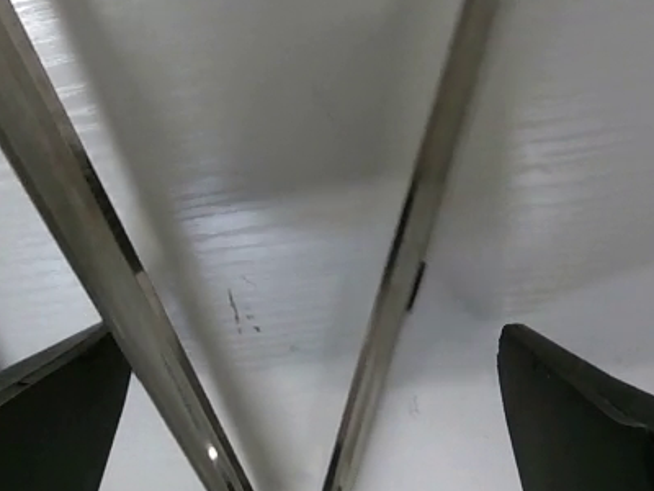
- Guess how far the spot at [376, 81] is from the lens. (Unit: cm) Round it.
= 12
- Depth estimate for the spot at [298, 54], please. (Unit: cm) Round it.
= 12
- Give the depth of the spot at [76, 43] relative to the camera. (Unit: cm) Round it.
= 12
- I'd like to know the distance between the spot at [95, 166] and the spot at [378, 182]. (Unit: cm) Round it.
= 6
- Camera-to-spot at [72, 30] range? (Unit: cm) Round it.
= 12
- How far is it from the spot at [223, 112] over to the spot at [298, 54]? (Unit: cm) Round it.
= 2
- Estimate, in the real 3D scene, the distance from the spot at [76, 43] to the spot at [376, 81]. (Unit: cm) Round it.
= 6
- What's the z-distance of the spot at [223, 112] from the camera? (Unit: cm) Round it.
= 13
